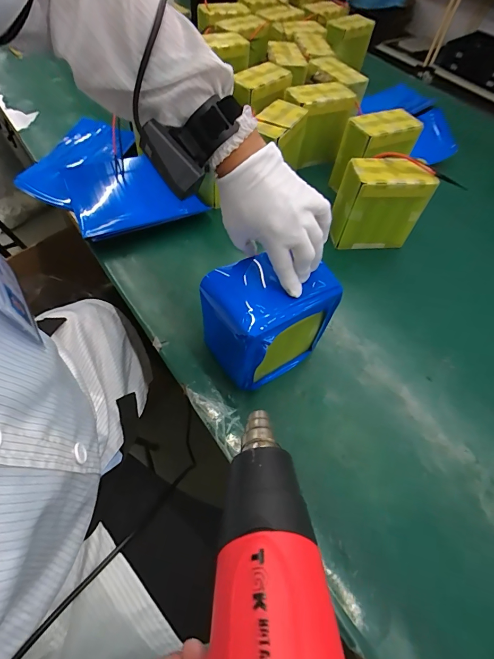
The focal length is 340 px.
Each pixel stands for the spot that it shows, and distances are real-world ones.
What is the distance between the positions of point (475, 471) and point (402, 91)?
1.06 meters

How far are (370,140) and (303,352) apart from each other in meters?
0.45

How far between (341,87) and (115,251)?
612 millimetres

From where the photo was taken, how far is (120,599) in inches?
14.44

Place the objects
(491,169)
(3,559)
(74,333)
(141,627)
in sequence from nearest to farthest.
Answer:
(3,559) → (141,627) → (74,333) → (491,169)

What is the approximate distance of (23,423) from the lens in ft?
0.80

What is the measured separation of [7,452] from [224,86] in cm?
34.5

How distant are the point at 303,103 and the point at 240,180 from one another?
0.50m

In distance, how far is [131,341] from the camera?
0.61m

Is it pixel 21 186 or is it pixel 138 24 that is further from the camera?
pixel 21 186

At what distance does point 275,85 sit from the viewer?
2.452ft

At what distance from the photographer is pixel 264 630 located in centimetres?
16.4

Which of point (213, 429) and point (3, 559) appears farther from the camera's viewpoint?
point (213, 429)

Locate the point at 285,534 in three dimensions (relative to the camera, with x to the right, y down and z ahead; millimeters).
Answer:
(24, 125, 206)

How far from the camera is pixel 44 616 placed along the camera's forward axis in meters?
0.32

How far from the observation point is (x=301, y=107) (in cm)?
67.0

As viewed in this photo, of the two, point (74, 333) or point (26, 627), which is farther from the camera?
point (74, 333)

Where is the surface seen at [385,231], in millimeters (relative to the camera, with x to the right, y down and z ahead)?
(260, -183, 634)

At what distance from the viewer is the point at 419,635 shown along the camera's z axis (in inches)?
13.71

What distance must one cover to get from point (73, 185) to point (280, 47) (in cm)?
62.8

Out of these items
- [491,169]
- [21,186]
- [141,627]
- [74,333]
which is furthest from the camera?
[491,169]

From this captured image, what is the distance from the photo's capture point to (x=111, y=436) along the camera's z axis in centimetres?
47.8

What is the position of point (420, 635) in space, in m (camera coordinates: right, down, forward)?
(0.179, 0.316, 0.348)
